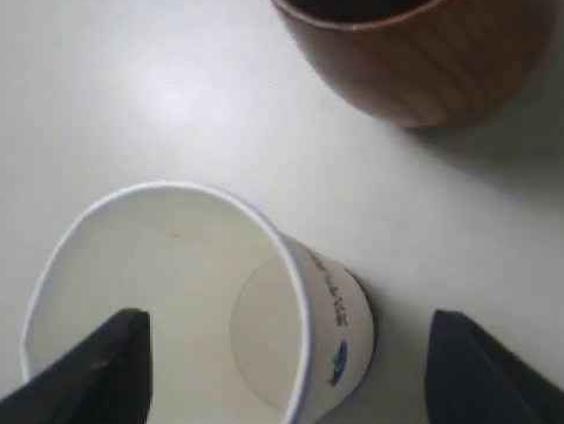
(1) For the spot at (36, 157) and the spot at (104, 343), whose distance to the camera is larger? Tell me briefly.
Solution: The spot at (36, 157) is the farther one.
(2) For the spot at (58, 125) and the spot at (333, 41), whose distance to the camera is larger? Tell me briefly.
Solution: The spot at (58, 125) is the farther one.
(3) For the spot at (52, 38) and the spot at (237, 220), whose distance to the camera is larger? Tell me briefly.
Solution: The spot at (52, 38) is the farther one.
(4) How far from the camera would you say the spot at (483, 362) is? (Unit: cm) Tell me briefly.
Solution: Close to 9.4 centimeters.
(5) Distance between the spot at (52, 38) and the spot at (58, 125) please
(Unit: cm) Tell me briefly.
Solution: ~4.7 centimeters
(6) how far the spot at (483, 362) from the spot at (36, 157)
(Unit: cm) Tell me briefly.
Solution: My estimate is 24.3 centimeters.
